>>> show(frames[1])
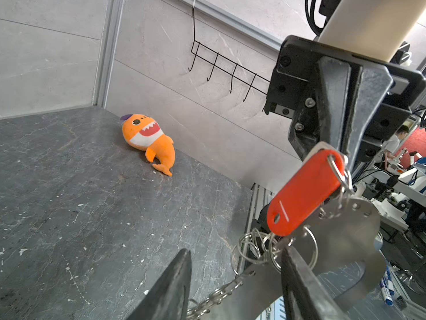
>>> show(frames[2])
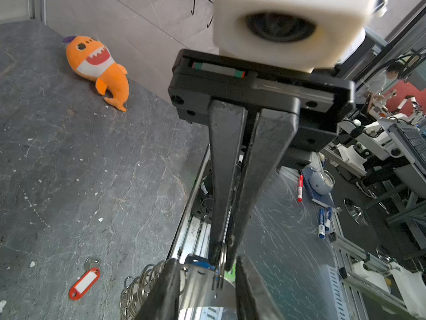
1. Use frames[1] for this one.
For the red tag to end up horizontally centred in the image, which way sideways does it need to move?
left
